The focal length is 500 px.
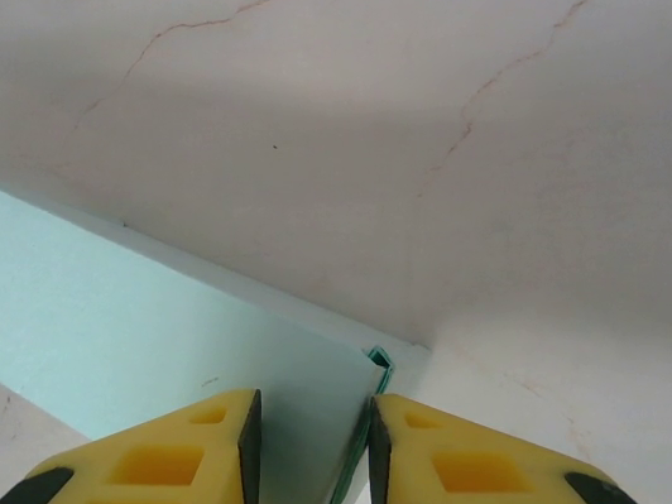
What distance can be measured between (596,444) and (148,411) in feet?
0.478

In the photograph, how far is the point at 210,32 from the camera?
231 millimetres

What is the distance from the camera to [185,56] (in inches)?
9.19

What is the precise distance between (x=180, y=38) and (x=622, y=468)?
25.3cm

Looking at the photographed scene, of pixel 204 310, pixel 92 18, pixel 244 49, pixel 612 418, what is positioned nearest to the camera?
pixel 204 310

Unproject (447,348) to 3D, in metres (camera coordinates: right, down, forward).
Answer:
(0.041, 0.035, 0.186)

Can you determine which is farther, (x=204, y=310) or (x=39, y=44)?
(x=39, y=44)

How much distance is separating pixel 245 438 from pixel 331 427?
2.0cm

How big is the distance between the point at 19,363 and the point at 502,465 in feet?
0.363

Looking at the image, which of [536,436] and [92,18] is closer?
[536,436]

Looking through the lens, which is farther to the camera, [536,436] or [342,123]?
[342,123]

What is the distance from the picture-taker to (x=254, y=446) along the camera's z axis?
87 millimetres

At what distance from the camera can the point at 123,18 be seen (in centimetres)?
24.7

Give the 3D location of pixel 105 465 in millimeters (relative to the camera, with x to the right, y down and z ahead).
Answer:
(-31, 28, 64)

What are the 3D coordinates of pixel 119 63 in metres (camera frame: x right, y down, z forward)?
(-0.110, -0.095, 0.243)

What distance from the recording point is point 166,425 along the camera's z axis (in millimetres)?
76

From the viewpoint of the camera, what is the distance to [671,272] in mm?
171

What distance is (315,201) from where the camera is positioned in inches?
8.13

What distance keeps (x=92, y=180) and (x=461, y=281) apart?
0.180 m

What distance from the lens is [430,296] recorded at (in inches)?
7.47

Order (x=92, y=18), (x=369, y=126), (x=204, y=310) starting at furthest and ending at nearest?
(x=92, y=18)
(x=369, y=126)
(x=204, y=310)

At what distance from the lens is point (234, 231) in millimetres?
214
